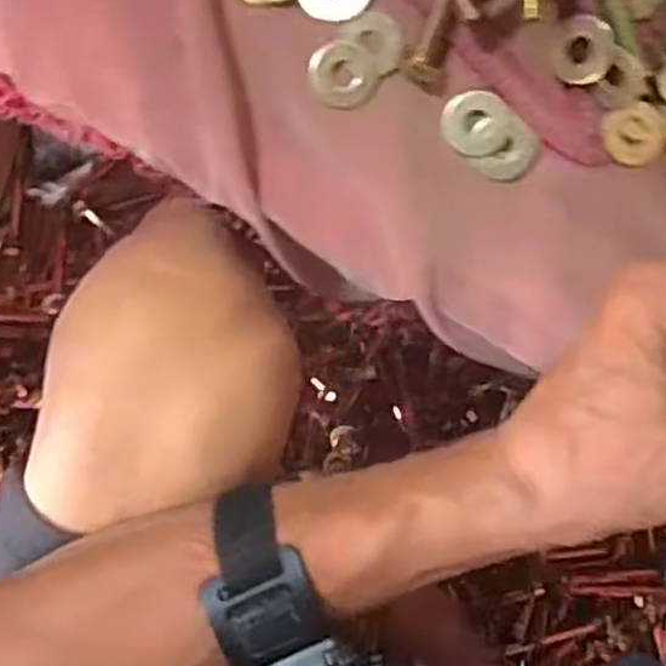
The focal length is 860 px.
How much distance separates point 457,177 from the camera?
33.1cm

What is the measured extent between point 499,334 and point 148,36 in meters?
0.178

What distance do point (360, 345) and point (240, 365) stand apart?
41.2cm

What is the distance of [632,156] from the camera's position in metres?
0.323

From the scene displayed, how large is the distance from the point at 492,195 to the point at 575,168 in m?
0.033

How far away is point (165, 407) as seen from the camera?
31.8cm

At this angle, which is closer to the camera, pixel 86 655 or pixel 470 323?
pixel 86 655

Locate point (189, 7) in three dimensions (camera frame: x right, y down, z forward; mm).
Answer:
(-53, -121, 318)

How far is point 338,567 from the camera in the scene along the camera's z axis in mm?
288

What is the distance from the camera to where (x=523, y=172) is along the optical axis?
0.327m

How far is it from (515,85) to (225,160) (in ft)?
0.381

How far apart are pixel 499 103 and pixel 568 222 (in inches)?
2.09

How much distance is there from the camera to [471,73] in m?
0.323

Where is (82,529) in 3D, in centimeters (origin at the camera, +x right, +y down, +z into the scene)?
(-9.5, 7.5, 33.9)

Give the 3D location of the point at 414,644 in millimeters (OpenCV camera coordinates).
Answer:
(44, 162, 454)

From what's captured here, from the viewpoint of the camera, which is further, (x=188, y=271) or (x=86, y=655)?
(x=188, y=271)

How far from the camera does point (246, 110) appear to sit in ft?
1.093

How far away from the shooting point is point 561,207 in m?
0.326

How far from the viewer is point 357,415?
28.57 inches

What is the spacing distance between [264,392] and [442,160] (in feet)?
0.375

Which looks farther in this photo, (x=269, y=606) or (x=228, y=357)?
(x=228, y=357)
